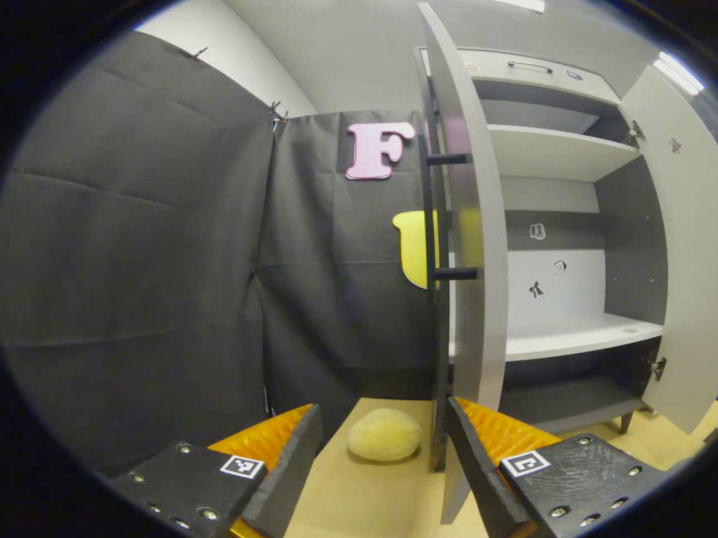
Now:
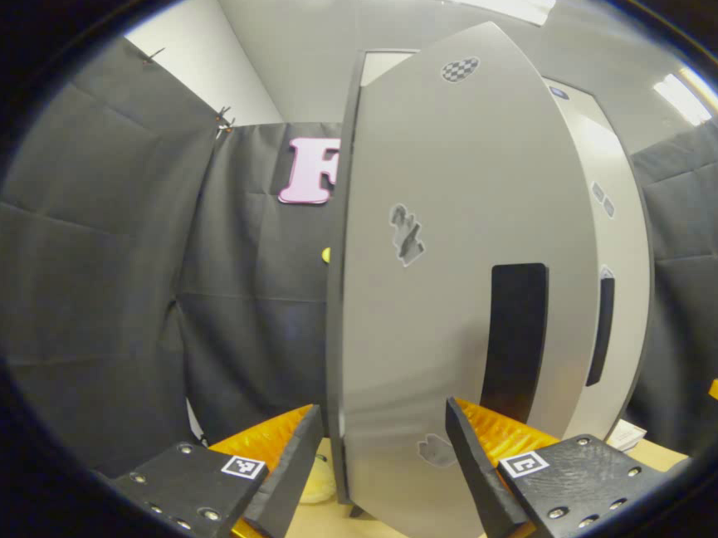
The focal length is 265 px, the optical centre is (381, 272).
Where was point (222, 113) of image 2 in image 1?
[274, 107]
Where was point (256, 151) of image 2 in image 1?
[316, 137]
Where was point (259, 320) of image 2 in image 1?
[339, 283]
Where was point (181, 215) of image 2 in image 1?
[253, 195]
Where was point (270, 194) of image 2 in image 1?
[337, 173]
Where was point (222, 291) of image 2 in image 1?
[301, 260]
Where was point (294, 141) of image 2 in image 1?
[351, 127]
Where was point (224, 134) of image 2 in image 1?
[281, 125]
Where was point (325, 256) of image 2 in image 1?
[397, 221]
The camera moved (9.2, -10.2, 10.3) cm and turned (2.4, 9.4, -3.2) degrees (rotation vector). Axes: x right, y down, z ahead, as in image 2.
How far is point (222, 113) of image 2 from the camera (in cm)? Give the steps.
In image 1: (274, 107)
Lens distortion: too large to triangulate
Depth by eye ≈ 88.8 cm
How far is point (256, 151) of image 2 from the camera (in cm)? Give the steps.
In image 1: (316, 137)
Lens distortion: too large to triangulate
Depth by eye ≈ 90.0 cm
